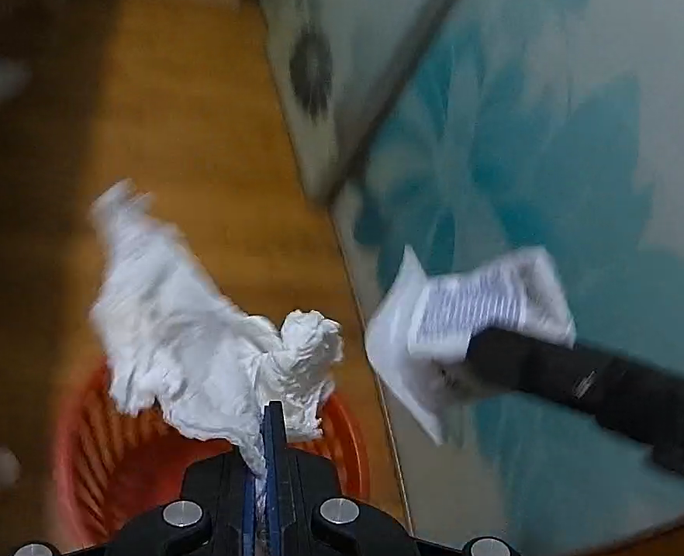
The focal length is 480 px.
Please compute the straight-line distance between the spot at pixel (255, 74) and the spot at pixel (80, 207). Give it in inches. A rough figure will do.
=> 27 inches
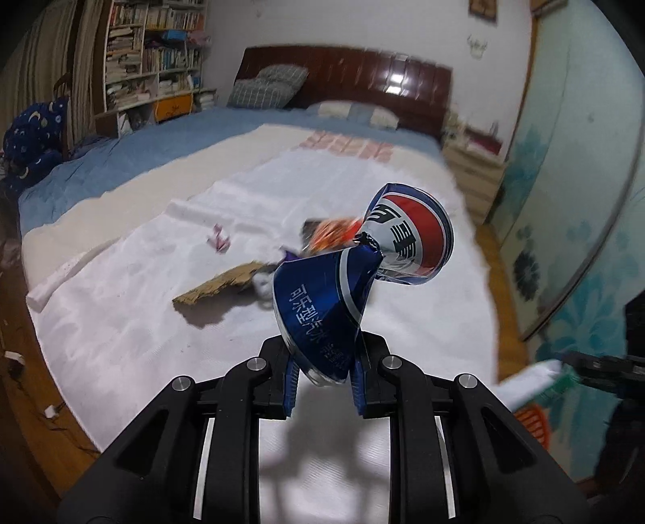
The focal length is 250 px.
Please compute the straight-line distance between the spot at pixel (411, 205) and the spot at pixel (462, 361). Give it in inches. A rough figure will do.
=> 8 inches
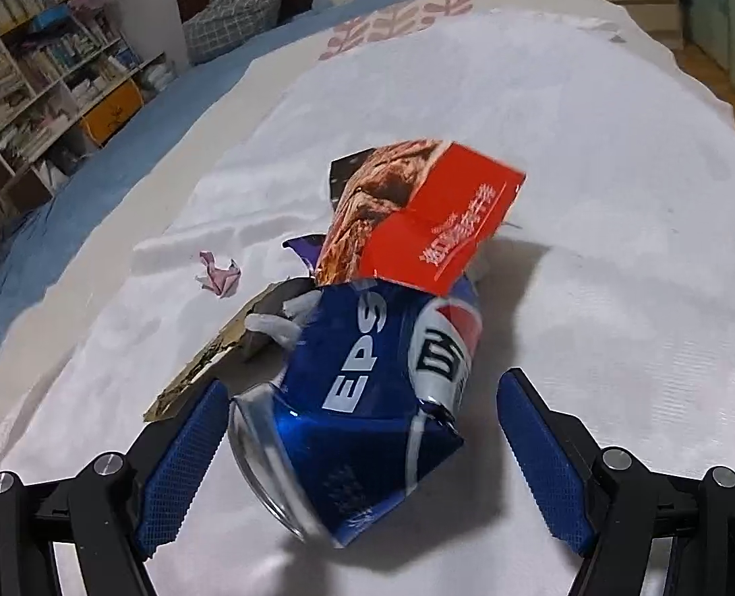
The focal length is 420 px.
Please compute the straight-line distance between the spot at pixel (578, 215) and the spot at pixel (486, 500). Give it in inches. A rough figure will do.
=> 6 inches
